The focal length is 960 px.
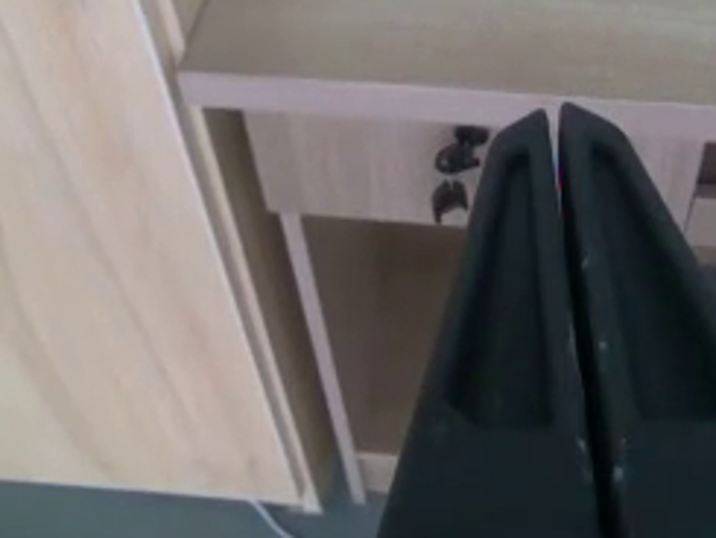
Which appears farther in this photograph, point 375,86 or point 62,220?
point 62,220

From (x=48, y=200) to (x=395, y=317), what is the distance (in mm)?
433

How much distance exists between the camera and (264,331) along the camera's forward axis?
707 mm

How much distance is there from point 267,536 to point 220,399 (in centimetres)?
21.6

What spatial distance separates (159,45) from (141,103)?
41mm

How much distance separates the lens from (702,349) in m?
0.082

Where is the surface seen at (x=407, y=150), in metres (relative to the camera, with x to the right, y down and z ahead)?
(0.030, -0.068, 0.542)

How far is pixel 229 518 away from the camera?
93.8cm

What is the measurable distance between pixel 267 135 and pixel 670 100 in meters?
0.227

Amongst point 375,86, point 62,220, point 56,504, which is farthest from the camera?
point 56,504

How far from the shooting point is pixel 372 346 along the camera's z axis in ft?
2.981

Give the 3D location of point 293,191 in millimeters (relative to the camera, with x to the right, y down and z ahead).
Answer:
(-37, -48, 588)

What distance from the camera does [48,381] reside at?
0.775 m

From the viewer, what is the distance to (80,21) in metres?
0.490

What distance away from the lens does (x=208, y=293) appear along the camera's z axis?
2.166 ft

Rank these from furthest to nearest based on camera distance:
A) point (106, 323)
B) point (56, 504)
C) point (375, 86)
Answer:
point (56, 504)
point (106, 323)
point (375, 86)

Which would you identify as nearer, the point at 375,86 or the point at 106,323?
the point at 375,86

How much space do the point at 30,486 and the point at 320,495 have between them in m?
0.281

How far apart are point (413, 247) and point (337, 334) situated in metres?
0.272

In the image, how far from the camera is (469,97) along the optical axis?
1.618 ft

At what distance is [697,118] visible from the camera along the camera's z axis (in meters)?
0.481

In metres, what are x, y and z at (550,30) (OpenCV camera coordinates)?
(0.109, -0.133, 0.515)
